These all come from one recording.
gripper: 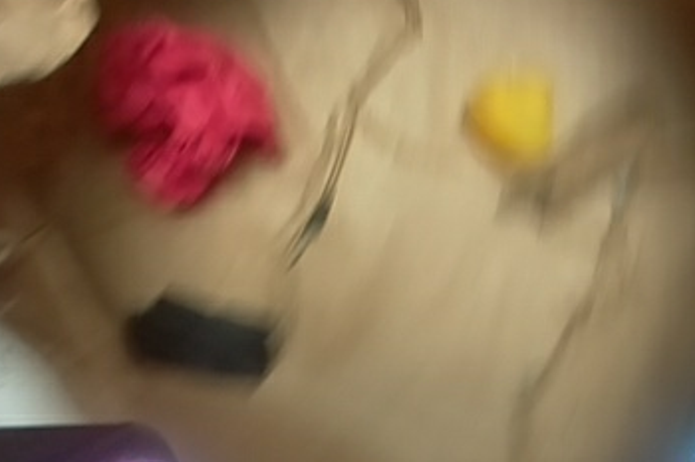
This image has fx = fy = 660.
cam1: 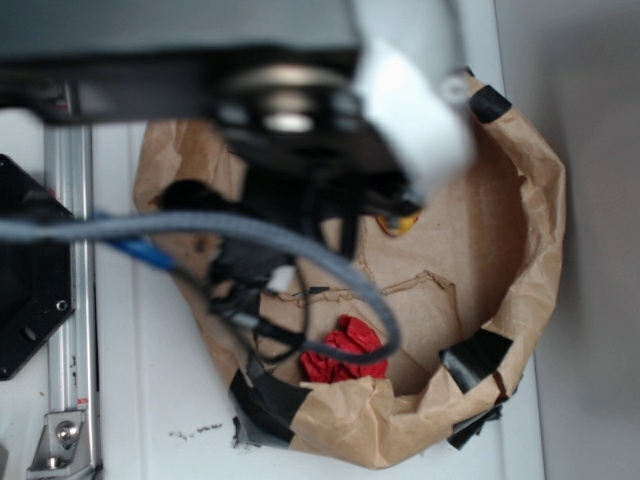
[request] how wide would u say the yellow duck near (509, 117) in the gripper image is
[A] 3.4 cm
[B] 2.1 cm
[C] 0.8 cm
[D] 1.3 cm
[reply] [A]
